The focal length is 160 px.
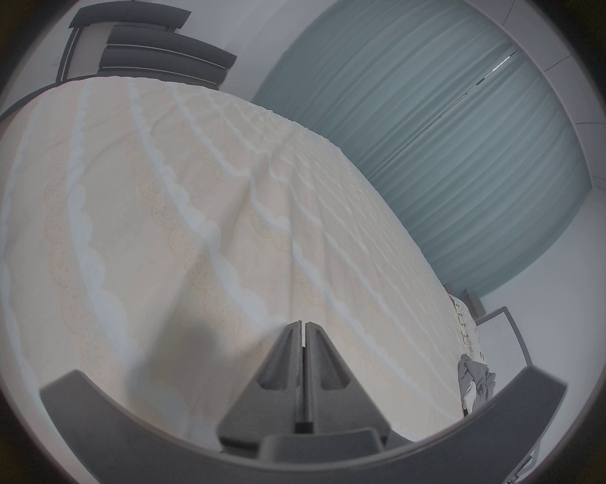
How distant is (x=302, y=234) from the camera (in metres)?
0.185

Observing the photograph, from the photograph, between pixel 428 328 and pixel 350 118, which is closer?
pixel 428 328

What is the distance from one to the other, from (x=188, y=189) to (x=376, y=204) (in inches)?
27.39

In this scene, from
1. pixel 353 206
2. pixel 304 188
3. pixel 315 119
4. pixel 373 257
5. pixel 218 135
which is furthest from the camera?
pixel 315 119

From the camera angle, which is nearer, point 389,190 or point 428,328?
point 428,328

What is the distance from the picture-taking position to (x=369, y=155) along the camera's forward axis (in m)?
1.266

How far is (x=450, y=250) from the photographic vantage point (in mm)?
1193

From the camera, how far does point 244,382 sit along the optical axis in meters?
0.074

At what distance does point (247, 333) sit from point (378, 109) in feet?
5.502

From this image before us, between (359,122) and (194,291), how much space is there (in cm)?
164.2

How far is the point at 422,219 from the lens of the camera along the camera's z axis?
124.1 cm

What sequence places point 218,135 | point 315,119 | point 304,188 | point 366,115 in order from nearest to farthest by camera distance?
1. point 218,135
2. point 304,188
3. point 366,115
4. point 315,119

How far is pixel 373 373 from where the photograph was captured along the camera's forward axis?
136mm

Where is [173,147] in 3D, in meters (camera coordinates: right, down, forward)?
(-0.130, -0.096, 0.126)

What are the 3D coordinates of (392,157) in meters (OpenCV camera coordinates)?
(0.766, -0.720, 1.185)

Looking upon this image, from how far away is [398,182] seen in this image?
1235 mm

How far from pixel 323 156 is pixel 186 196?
0.519m

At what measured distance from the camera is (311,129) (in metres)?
1.400

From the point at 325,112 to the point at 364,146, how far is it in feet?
1.612

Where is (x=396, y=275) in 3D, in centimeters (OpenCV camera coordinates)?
(21.0, 7.5, 33.1)

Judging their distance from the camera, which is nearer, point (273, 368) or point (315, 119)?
point (273, 368)

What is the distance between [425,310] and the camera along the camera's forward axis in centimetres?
36.2

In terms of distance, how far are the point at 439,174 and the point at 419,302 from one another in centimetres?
129.5
